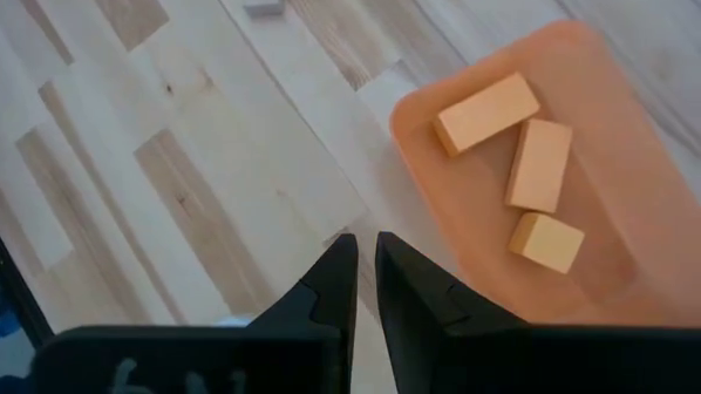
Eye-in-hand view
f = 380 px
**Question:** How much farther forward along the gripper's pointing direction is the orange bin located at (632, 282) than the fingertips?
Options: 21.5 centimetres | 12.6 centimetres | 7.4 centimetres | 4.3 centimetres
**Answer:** 12.6 centimetres

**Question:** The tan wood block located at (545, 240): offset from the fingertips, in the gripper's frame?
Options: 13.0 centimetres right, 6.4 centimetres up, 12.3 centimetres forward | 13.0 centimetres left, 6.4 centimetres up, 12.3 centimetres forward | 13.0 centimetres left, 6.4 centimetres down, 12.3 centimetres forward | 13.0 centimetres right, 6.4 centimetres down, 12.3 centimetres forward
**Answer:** 13.0 centimetres right, 6.4 centimetres down, 12.3 centimetres forward

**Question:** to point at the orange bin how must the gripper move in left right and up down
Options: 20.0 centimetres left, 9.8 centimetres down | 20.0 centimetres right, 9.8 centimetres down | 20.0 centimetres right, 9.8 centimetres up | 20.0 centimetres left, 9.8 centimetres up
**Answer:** 20.0 centimetres right, 9.8 centimetres down

